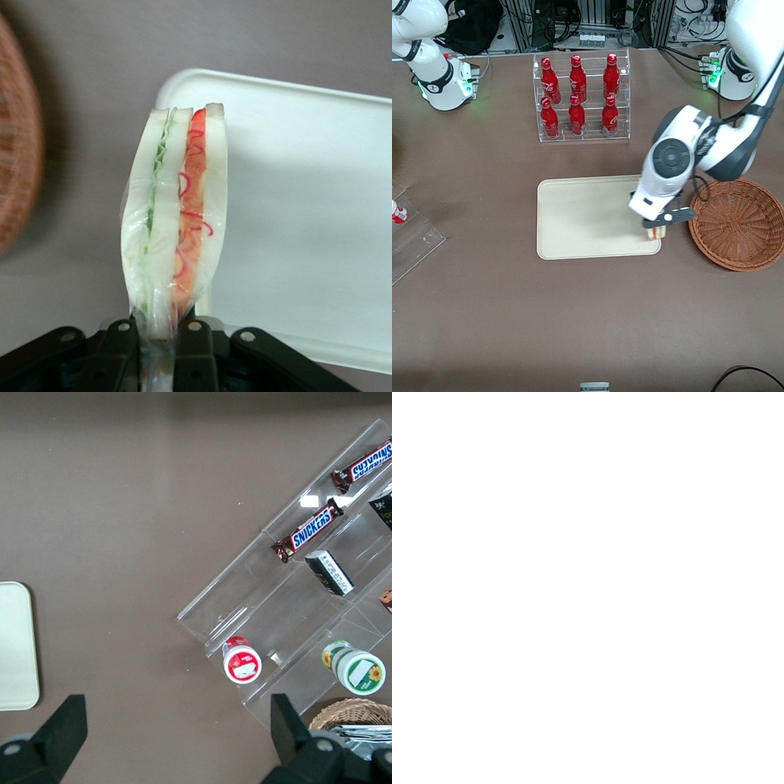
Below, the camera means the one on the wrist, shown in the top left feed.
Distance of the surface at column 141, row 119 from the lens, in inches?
Roughly 11.1 in from the viewpoint.

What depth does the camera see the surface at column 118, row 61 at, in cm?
It's 26.8 cm away.

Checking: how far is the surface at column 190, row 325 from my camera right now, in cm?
11.7 cm.

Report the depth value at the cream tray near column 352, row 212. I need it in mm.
It's 291 mm away.

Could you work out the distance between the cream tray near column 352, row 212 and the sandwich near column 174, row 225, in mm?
Just about 213 mm.

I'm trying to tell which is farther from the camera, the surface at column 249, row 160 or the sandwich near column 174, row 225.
I'd go with the surface at column 249, row 160.

